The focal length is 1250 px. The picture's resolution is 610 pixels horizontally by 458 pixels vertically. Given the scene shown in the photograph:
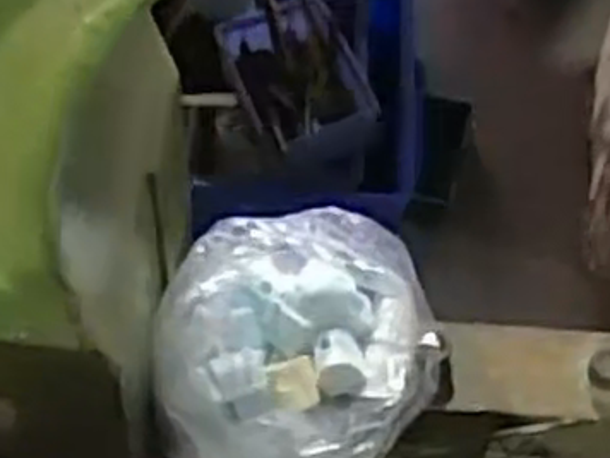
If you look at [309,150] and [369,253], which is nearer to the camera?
[369,253]

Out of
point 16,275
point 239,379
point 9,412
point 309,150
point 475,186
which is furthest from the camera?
point 475,186

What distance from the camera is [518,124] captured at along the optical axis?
75.87 inches

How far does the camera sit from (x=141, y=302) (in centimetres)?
59.6

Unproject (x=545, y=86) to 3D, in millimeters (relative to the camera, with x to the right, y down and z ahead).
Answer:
(370, -218, 1917)

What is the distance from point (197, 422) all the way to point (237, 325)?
6.6cm

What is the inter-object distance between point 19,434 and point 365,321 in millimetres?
164

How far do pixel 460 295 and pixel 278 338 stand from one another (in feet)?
3.959

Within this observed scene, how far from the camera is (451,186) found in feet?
6.352

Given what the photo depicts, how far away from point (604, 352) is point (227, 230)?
0.602 ft

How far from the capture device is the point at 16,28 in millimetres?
330

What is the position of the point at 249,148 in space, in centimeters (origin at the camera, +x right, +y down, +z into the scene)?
(-6.5, -9.4, 147.1)

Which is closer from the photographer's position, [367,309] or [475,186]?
[367,309]

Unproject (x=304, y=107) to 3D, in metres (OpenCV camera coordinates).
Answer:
(-0.001, -0.150, 1.547)

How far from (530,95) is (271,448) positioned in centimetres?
145.6

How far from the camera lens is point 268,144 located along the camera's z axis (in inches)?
57.90

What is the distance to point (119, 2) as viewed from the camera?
0.311 m

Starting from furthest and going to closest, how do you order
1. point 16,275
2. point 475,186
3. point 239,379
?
point 475,186 > point 239,379 > point 16,275

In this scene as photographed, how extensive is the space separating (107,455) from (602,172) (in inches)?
51.84

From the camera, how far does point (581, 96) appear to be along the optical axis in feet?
6.322

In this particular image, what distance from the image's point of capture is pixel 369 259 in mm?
549

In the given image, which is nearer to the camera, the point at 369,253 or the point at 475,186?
the point at 369,253

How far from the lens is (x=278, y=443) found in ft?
1.711
